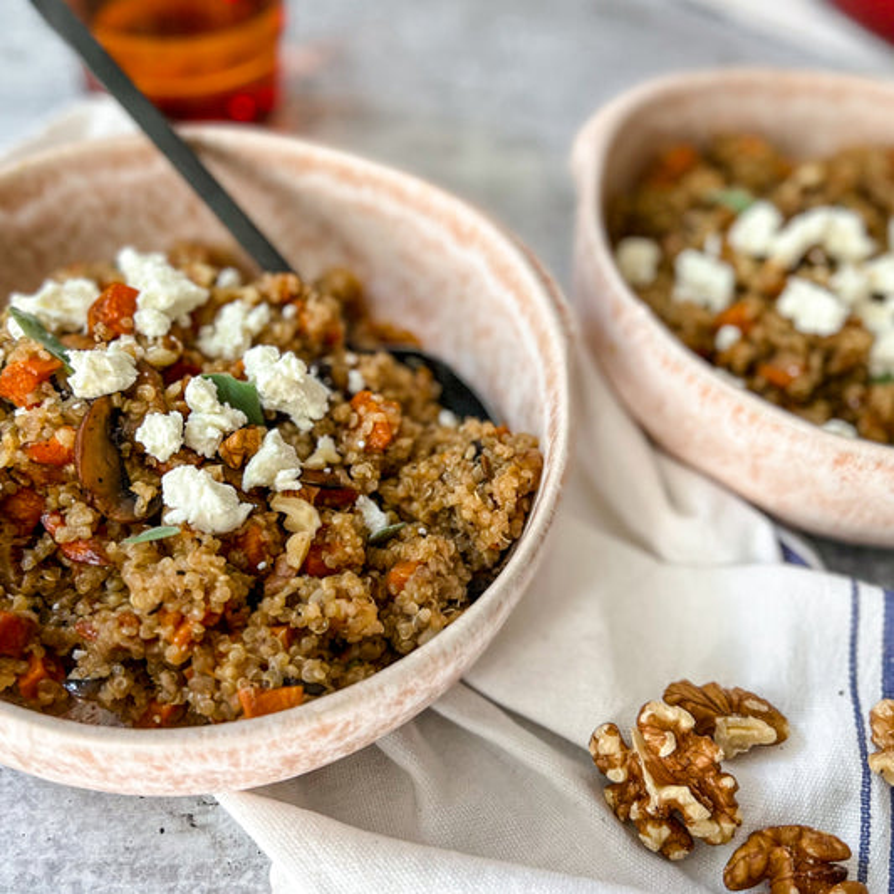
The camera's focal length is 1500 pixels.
> what is distance between the sage leaf garnish at 41,336 and the crumbled goat cheese at 822,235
Answer in a sentence.
It comes to 20.3 cm.
> what is distance between the white cheese crumble at 158,291 and the chopped walnut piece at 668,780
Answer in a sentence.
It comes to 14.9 cm.
> what is distance between the diced carrot piece at 269,700 and the spot at pixel 862,374
Answer in a sentence.
It comes to 18.0 cm.
> what is distance between the spot at pixel 544,648 and the spot at pixel 482,539
Answer in a sentence.
It comes to 3.6 cm.
